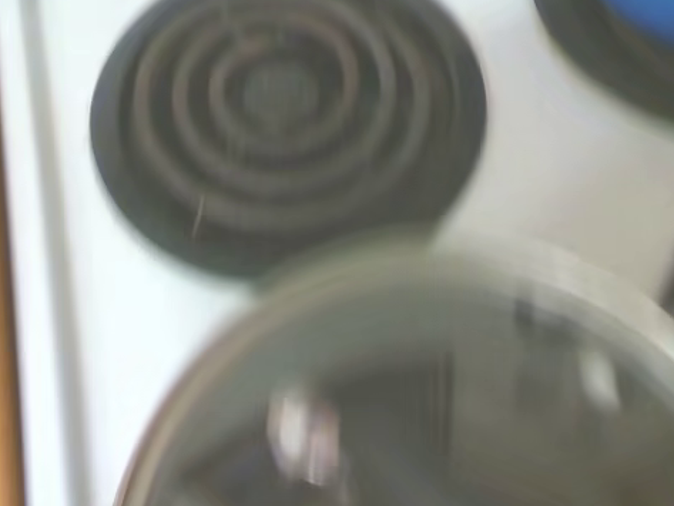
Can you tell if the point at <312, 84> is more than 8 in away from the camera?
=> yes
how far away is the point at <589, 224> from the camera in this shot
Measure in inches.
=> 14.4
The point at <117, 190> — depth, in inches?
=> 14.1
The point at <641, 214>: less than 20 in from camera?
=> yes
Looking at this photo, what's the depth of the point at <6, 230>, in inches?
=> 14.3
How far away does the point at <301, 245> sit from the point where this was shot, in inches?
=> 13.9
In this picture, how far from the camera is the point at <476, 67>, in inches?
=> 15.2
